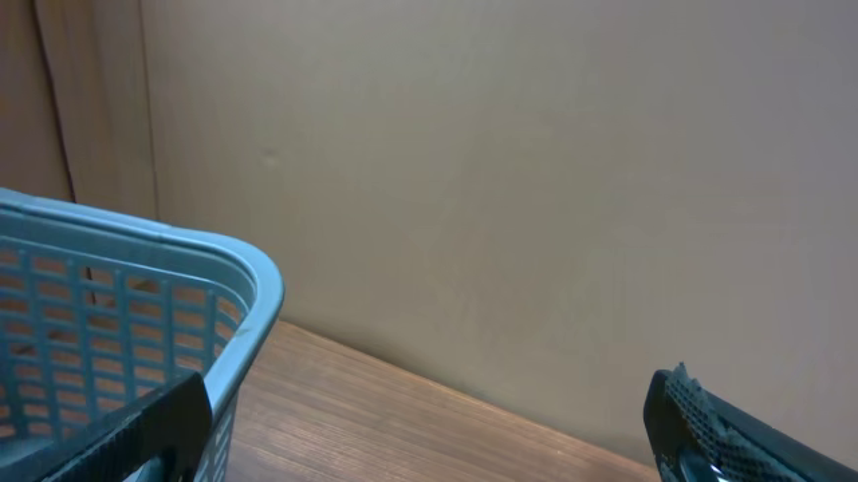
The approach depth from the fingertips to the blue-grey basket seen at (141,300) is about 21.1 centimetres.
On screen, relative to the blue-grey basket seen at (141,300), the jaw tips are lower.
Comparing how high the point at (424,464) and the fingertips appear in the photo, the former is lower.
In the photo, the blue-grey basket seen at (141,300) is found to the left of the gripper.
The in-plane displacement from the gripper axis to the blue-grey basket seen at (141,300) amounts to 22.5 centimetres left and 11.7 centimetres down.
